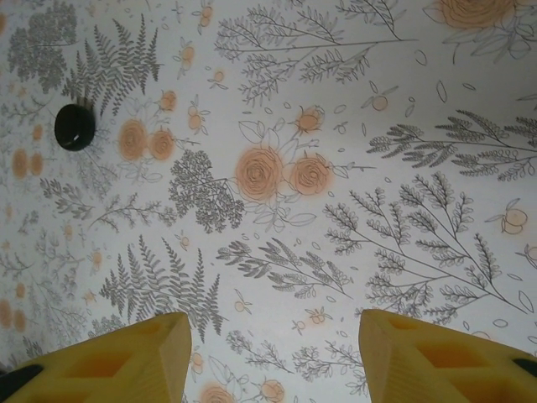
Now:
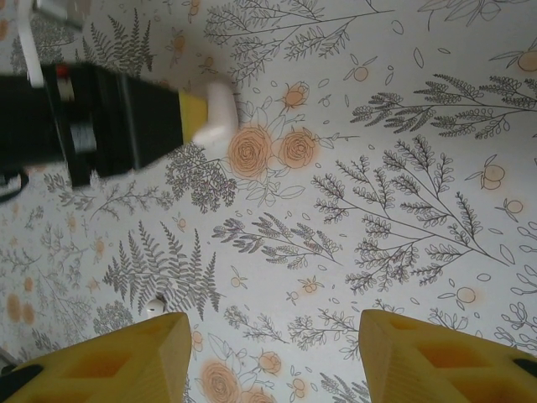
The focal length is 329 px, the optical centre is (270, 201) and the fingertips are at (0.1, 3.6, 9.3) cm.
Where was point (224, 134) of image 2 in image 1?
[232, 153]
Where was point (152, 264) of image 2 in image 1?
[152, 281]
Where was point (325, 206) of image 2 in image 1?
[336, 236]
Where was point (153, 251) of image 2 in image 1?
[154, 267]
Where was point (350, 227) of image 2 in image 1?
[362, 261]
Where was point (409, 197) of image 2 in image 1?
[426, 235]
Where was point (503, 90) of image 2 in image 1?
[529, 132]
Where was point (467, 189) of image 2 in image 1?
[487, 231]
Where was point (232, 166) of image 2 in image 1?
[240, 187]
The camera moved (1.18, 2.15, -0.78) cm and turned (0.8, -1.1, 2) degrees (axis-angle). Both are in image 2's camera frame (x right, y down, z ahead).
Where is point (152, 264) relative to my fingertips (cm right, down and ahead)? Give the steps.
Match in image 1: (152, 281)
Lens distortion: small
Corrected for the turn = (152, 281) rotated by (-0.8, 1.1, -2) degrees = (162, 289)
Disparity in y = 289 - 264 = 25 px
Pixels from centre = 289 - 201 = 88 px
Depth = (focal length * move down - pixels from centre * move ahead) / disparity = (329 * 2.15 - 88 * (-0.78)) / 25 = (707.35 - (-68.64)) / 25 = 775.99 / 25 = 31.0 cm
Right of the camera ~ -11.3 cm
Down from the camera ~ 6.0 cm
Offset = (right, down, depth) - fingertips = (-11.3, 6.0, 31.0) - (0.1, 3.6, 9.3) = (-11.4, 2.4, 21.7) cm
Between the fingers? no
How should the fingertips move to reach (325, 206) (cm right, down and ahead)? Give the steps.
Match in image 1: (336, 236)
Lens distortion: small
Corrected for the turn = (336, 236) rotated by (-0.8, 1.1, -2) degrees = (344, 238)
Disparity in y = 238 - 206 = 32 px
Pixels from centre = 238 - 201 = 37 px
Depth = (focal length * move down - pixels from centre * move ahead) / disparity = (329 * 2.15 - 37 * (-0.78)) / 32 = (707.35 - (-28.86)) / 32 = 736.21 / 32 = 23.0 cm
Right of the camera = (x - centre x) * depth / focal length = (325 - 270) * 23.0 / 329 = 3.8 cm
Down from the camera = (y - centre y) * depth / focal length = (206 - 201) * 23.0 / 329 = 0.3 cm
Offset = (right, down, depth) - fingertips = (3.8, 0.3, 23.0) - (0.1, 3.6, 9.3) = (3.7, -3.3, 13.7) cm
Between the fingers? no
